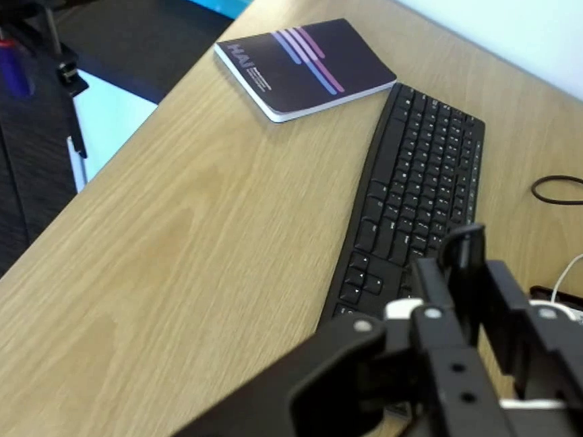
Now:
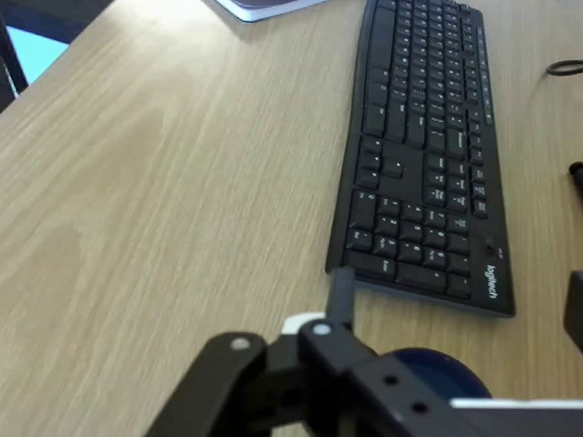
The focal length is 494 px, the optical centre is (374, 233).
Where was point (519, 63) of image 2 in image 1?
[510, 175]
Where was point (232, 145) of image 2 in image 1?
[246, 248]
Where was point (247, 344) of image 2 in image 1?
on the gripper
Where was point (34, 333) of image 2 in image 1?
[73, 409]
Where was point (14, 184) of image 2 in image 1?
[70, 275]
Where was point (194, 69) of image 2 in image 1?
[225, 171]
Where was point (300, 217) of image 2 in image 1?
[291, 321]
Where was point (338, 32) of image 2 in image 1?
[354, 136]
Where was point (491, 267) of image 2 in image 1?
hidden
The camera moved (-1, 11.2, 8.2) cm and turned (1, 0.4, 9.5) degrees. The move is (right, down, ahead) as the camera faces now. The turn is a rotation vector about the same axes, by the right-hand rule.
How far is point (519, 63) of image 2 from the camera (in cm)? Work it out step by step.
In image 1: (510, 175)
Lens distortion: small
Without the rotation = (510, 175) rotated by (-1, -0.4, -9.5) degrees = (495, 163)
Shift in y = 163 - 63 = 100 px
Pixels from centre = 163 - 233 = -70 px
Depth = (focal length * move down - pixels from centre * move ahead) / shift = (494 * 11.2 - (-70) * 8.2) / 100 = (5532.8 - (-574)) / 100 = 6106.8 / 100 = 61.1 cm
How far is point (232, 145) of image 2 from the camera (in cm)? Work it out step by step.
In image 1: (246, 248)
Lens distortion: small
Without the rotation = (246, 248) rotated by (-1, -0.4, -9.5) degrees = (247, 278)
Shift in y = 278 - 145 = 133 px
Pixels from centre = 278 - 233 = 45 px
Depth = (focal length * move down - pixels from centre * move ahead) / shift = (494 * 11.2 - 45 * 8.2) / 133 = (5532.8 - 369) / 133 = 5163.8 / 133 = 38.8 cm
